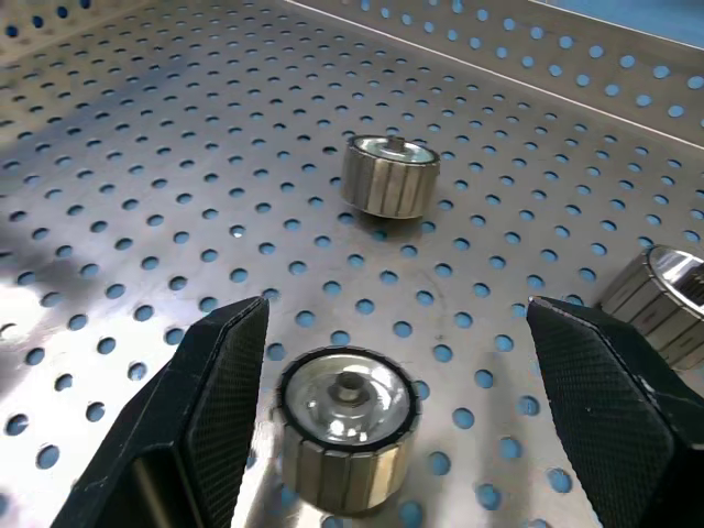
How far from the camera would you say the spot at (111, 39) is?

Looks like 10 inches.

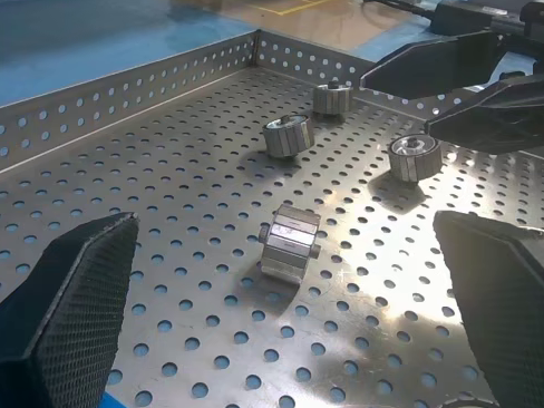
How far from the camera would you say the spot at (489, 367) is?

Looks like 3 inches.

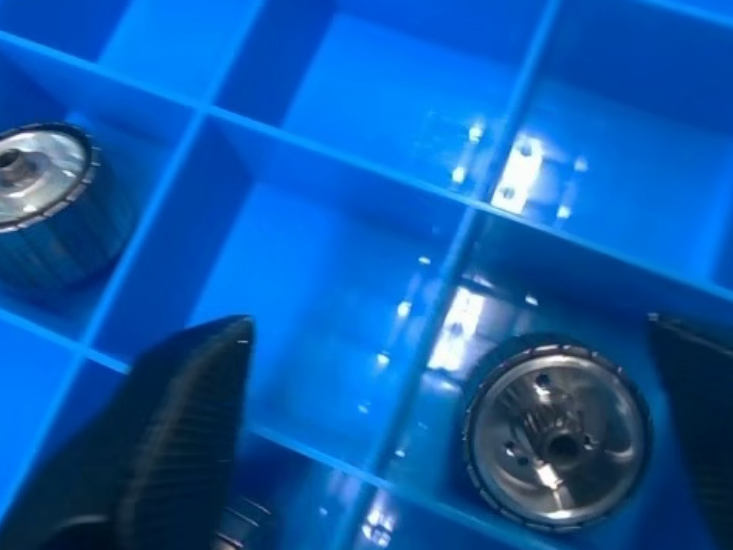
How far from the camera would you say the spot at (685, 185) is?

Looks like 5 inches.

